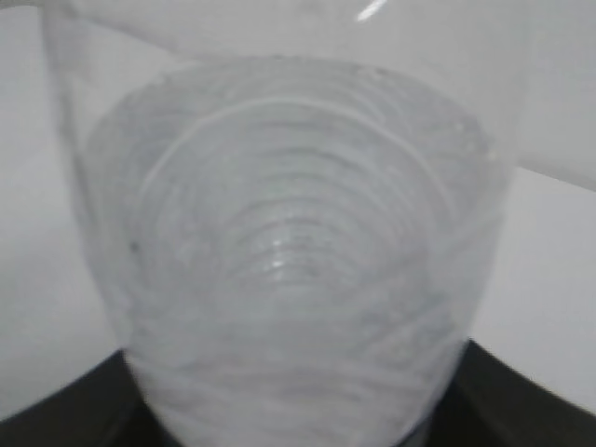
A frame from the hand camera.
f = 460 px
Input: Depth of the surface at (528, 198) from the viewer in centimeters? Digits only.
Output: 38
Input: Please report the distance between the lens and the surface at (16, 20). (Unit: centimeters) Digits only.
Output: 69
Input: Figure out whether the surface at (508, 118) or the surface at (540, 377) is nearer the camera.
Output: surface at (540, 377)
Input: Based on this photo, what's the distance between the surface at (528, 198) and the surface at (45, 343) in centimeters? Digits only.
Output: 37
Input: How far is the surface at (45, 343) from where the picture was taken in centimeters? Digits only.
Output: 27
